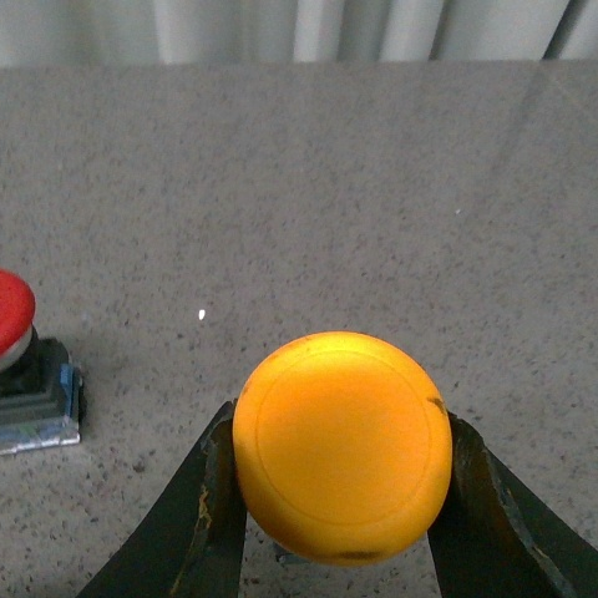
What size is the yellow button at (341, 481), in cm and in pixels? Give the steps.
Real size ≈ 3.8 cm
Edge pixels: (341, 332), (341, 564)
Apparent size = 564 − 332 = 232 px
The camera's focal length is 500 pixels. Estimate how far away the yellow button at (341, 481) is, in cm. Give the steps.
Distance from the camera = focal length × real size ÷ apparent size = 500 × 3.8 ÷ 232 = 8.2 cm
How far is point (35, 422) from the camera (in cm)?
17.9
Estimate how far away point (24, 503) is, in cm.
18.3
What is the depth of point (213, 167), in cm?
32.7
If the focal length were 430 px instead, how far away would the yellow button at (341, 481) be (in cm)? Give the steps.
Distance from the camera = focal length × real size ÷ apparent size = 430 × 3.8 ÷ 232 = 7.0 cm
